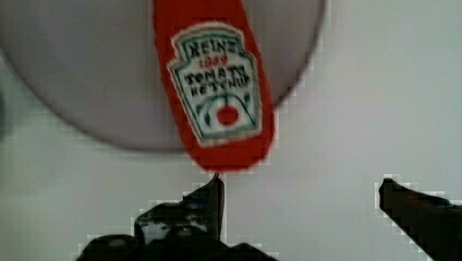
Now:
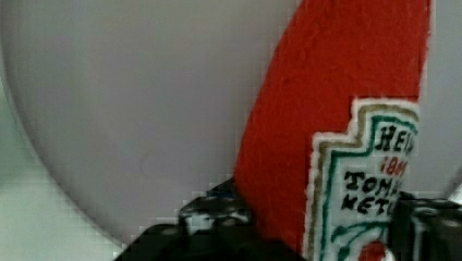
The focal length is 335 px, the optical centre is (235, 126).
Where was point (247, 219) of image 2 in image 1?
on the gripper
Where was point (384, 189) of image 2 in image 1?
moved
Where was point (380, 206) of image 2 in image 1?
moved
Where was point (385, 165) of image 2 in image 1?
moved
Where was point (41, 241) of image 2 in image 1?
out of view
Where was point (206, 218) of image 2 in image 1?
on the gripper
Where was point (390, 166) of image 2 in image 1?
moved
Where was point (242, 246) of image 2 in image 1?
on the gripper
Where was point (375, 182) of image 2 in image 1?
moved
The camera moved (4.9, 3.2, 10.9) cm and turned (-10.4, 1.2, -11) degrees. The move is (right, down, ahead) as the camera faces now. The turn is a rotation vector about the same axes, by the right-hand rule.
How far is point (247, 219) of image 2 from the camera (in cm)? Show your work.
Match in image 1: it moves with the camera, so can't triangulate
Depth ≈ 11.7 cm
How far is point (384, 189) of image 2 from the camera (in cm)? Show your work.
Match in image 1: it moved, so can't triangulate
Depth ≈ 13.0 cm
